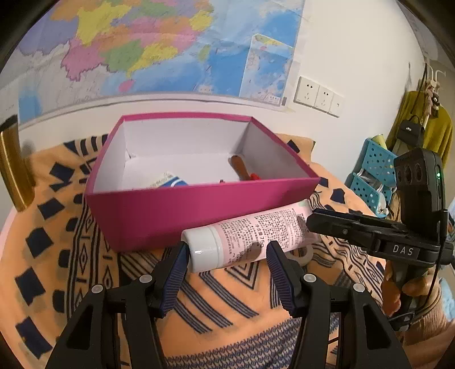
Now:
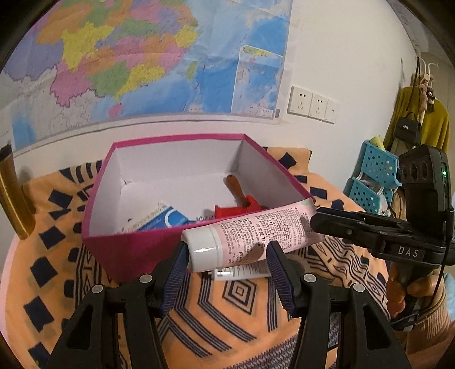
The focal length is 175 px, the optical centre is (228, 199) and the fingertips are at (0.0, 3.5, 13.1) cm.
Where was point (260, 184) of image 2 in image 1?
[265, 165]
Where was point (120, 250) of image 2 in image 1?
[123, 211]
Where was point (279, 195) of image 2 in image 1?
[284, 174]
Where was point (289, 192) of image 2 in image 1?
[295, 171]
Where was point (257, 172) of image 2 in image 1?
[262, 153]
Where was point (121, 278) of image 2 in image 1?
[122, 245]
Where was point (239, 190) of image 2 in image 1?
[244, 170]
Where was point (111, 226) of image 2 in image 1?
[115, 189]
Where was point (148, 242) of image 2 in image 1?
[155, 202]
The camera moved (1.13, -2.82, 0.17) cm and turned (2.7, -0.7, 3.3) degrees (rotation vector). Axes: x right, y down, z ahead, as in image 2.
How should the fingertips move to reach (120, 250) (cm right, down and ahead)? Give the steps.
In image 1: (123, 211)
Lens distortion: too large to triangulate
Estimated depth ≈ 14.9 cm
Right of the camera ≈ -11.0 cm
Down from the camera ≈ 5.2 cm
Offset = (right, down, depth) − fingertips = (-11.0, 5.2, 14.9) − (0.0, 3.5, 13.1) = (-11.0, 1.7, 1.8) cm
Between the fingers? no
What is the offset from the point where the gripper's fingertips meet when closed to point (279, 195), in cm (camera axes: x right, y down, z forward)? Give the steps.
In image 1: (284, 174)
Lens distortion: too large to triangulate
Estimated depth ≈ 30.0 cm
Right of the camera ≈ 9.0 cm
Down from the camera ≈ -0.7 cm
Offset = (right, down, depth) − fingertips = (9.0, -0.7, 30.0) − (0.0, 3.5, 13.1) = (9.0, -4.2, 16.9) cm
Between the fingers? no
